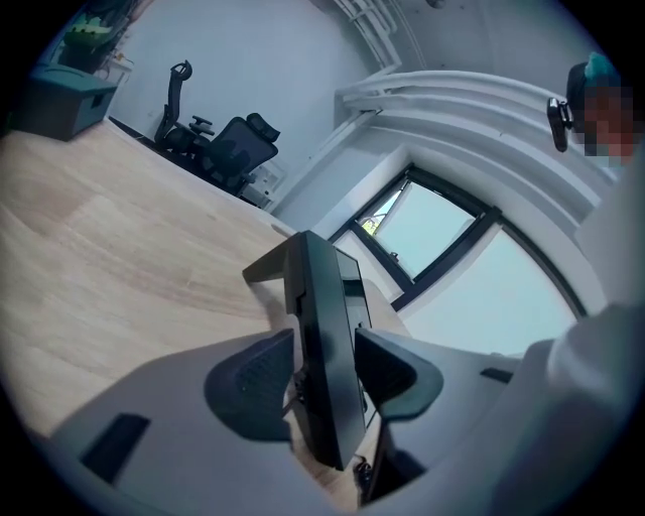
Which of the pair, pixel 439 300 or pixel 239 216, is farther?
pixel 439 300

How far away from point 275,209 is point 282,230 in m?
1.884

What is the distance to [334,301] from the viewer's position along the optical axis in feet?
0.372

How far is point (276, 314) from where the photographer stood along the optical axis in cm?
16.0

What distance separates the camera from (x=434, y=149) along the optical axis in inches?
33.70

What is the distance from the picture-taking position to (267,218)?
33.4 cm

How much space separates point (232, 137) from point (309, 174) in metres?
0.982

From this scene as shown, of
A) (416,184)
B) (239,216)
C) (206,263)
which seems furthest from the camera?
(416,184)

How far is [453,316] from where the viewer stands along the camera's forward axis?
0.765 metres

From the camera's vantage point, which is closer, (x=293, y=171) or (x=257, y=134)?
(x=257, y=134)

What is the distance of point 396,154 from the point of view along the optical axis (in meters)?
1.118

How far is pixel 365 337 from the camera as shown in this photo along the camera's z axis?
0.265 ft

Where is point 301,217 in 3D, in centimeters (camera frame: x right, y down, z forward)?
(-21.8, -41.1, 154.1)

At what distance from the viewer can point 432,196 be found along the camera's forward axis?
1.165m

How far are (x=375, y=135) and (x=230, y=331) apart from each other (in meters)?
1.968

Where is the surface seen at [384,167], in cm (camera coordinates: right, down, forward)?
(54.3, -78.6, 117.8)

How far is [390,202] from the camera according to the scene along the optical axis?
1.435m

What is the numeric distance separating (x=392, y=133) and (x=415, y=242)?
111.8 cm

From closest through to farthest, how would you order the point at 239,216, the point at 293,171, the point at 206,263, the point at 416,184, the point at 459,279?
the point at 206,263 < the point at 239,216 < the point at 459,279 < the point at 416,184 < the point at 293,171

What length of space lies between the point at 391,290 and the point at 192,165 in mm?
1720

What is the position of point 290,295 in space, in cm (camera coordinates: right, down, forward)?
(-2.5, 3.1, 11.5)

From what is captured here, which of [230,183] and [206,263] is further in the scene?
[230,183]

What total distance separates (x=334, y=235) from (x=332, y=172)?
2.309ft
